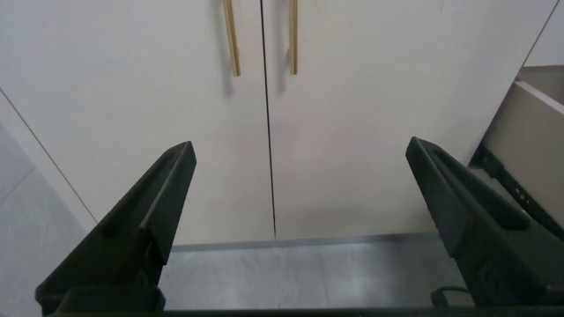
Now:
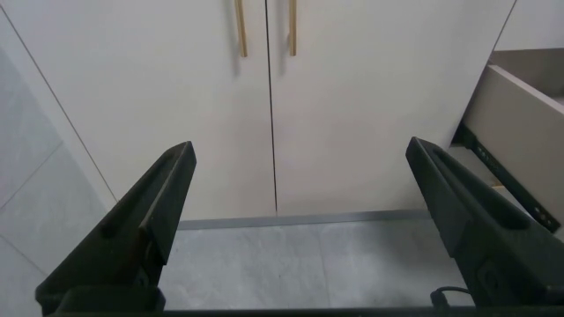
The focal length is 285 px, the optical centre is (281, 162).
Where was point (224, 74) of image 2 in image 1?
[214, 93]
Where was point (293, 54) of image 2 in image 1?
[293, 71]
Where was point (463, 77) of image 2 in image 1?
[486, 94]
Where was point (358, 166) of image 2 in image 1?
[365, 189]
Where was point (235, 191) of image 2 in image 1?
[230, 215]
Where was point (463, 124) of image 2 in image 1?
[485, 145]
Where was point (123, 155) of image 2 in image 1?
[104, 180]
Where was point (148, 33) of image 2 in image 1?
[124, 48]
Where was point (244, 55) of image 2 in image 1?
[237, 73]
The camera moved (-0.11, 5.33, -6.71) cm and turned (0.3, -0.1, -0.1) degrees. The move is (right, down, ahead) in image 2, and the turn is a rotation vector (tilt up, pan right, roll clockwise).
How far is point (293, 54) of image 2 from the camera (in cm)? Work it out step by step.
In image 1: (293, 71)
Lens distortion: small
Corrected for the turn = (293, 71) rotated by (-0.3, 0.1, 0.1) degrees = (294, 73)
Parallax in y = 73 - 54 = 19 px
Pixels from centre = 73 - 162 = -89 px
Depth = (focal length × move down - pixels from centre × move ahead) / parallax = (285 × 5.33 - (-89) × (-6.71)) / 19 = (1519.05 - 597.19) / 19 = 921.86 / 19 = 48.5 cm
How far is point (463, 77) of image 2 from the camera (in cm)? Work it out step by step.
In image 1: (486, 94)
Lens distortion: small
Corrected for the turn = (486, 94) rotated by (-0.3, 0.1, 0.1) degrees = (487, 96)
Parallax in x = 487 - 463 = 24 px
Pixels from centre = 487 - 281 = 206 px
Depth = (focal length × move right - pixels from centre × move ahead) / parallax = (285 × (-0.11) - 206 × (-6.71)) / 24 = (-31.35 - (-1382.26)) / 24 = 1350.91 / 24 = 56.3 cm
